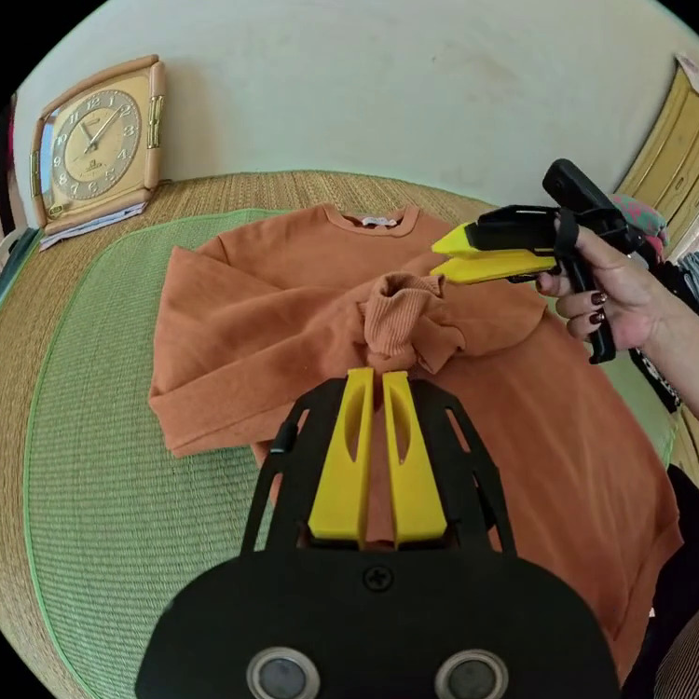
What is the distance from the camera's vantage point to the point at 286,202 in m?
0.514

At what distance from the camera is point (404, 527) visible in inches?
2.22

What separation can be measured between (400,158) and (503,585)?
91.3cm

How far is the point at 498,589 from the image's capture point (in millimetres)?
34

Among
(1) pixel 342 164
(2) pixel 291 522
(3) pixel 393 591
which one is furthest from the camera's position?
(1) pixel 342 164

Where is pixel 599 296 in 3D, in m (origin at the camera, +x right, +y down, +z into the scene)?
(0.200, -0.051, 0.149)

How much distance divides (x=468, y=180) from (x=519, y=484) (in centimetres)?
97.4

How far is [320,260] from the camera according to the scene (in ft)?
1.292

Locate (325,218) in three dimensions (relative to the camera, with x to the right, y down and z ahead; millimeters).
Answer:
(-48, -246, 463)

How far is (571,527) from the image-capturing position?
0.626 feet

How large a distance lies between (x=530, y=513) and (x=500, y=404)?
5.49 inches

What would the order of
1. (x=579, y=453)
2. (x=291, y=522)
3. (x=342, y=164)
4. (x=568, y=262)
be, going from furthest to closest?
(x=342, y=164) → (x=579, y=453) → (x=568, y=262) → (x=291, y=522)

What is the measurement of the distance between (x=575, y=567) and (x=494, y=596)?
33.1 cm

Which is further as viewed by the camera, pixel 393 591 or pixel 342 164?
pixel 342 164

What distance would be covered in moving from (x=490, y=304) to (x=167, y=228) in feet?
1.930

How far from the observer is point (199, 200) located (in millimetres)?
483

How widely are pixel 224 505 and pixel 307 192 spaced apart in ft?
2.041

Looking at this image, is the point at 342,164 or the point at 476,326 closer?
the point at 476,326

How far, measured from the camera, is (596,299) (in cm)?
15.2

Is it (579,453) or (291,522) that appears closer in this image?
(291,522)

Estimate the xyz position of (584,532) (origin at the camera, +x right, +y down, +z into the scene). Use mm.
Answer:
(291, 221, 185)

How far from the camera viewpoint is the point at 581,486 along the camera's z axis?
0.735ft

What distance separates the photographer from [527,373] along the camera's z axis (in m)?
0.329
